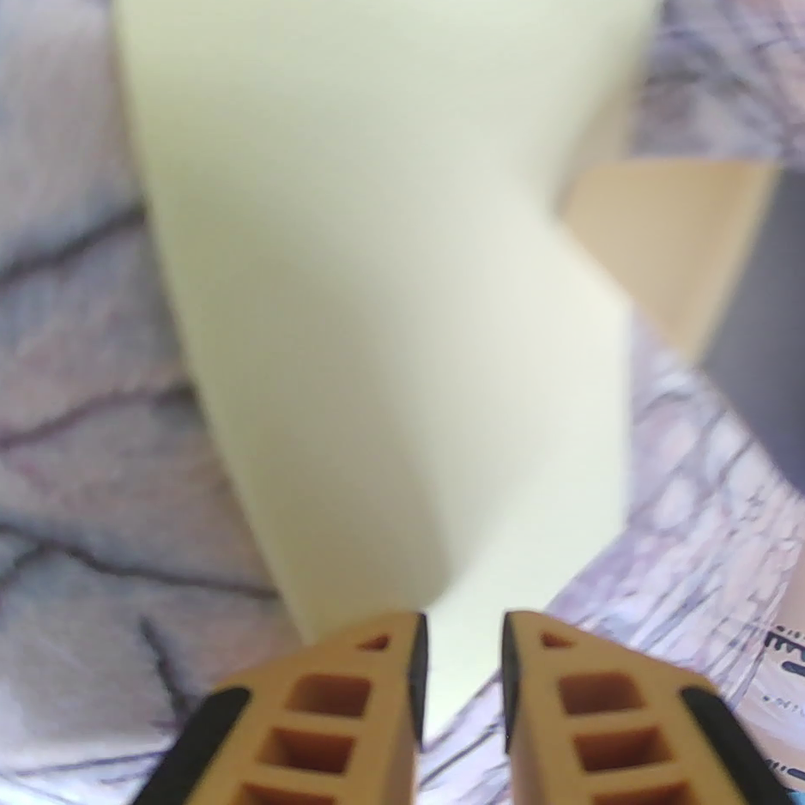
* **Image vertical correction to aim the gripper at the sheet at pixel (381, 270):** up
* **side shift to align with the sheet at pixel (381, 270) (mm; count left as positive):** 7
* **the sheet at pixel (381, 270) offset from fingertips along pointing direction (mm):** 21
